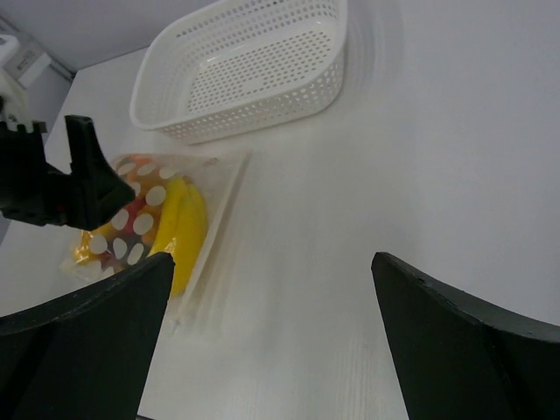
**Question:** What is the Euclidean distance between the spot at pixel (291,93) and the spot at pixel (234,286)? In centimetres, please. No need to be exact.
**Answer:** 25 centimetres

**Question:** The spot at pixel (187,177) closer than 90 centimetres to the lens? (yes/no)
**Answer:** yes

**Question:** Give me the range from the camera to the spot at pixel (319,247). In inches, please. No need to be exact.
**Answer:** 16 inches

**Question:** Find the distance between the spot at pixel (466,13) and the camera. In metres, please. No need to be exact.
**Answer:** 0.45 metres

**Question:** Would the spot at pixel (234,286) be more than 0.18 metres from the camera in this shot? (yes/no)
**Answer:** yes

